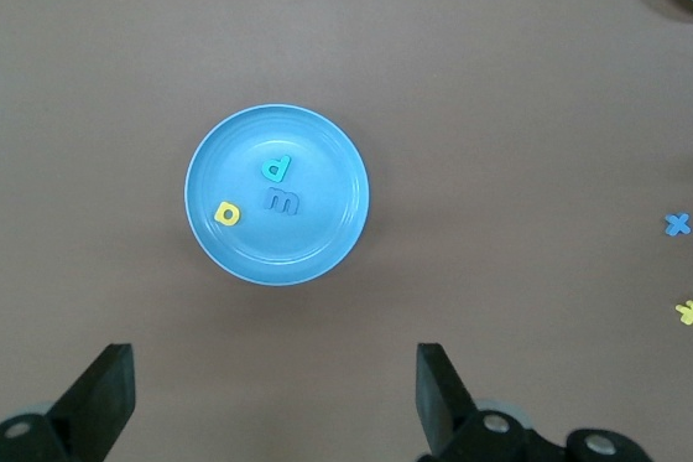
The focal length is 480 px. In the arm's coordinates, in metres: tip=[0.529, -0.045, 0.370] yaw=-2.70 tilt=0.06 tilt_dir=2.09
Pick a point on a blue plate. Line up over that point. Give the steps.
Blue plate: at (276, 185)
Spot straight below the gripper: (296, 179)
Gap right in the picture ≈ -0.022 m
Gap up in the picture ≈ -0.005 m
Picture right, in the arm's axes = (cos(yaw), sin(yaw)) = (cos(-2.70), sin(-2.70)) = (-0.904, -0.427)
Picture up, in the arm's axes = (-sin(yaw), cos(yaw)) = (0.427, -0.904)
Move = gap right × picture right + gap up × picture up = -0.022 × (-0.904, -0.427) + (-0.005) × (0.427, -0.904) = (0.018, 0.014) m
Target = tip + move = (0.529, -0.045) + (0.018, 0.014) = (0.547, -0.031) m
Distance to move = √(0.018² + 0.014²) = 0.023 m
Lined up to begin with (within 0.02 m)? 0.023 ≥ 0.02, so no
